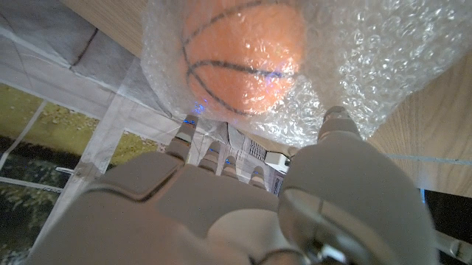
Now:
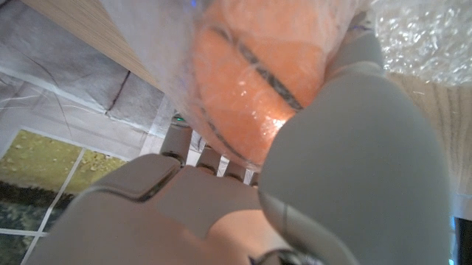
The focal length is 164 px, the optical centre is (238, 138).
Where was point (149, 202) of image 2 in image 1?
on the gripper
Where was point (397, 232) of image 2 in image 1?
out of view
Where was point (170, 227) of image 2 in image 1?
moved
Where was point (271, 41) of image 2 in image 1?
out of view
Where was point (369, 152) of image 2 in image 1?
out of view
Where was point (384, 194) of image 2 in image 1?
out of view
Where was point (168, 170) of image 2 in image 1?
on the gripper
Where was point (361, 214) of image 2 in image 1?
out of view
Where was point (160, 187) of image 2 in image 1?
on the gripper
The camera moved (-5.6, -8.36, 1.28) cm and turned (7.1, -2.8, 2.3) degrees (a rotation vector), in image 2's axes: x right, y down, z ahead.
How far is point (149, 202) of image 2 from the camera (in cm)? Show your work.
Same point in image 1: it moves with the camera, so can't triangulate
Depth ≈ 5.5 cm
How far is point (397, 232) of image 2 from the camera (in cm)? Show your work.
Same point in image 1: out of view, so can't triangulate
Depth ≈ 3.7 cm
